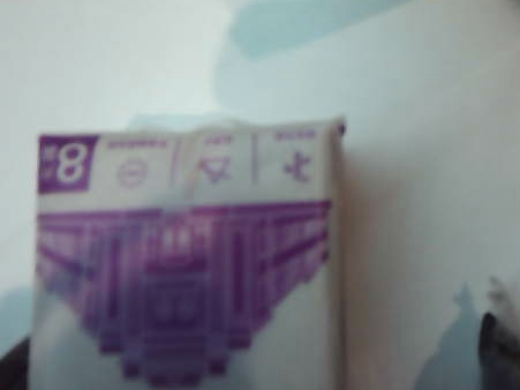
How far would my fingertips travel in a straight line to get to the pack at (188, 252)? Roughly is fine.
approx. 3 cm
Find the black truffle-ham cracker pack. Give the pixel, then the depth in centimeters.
This image doesn't seem to have a black truffle-ham cracker pack in it.
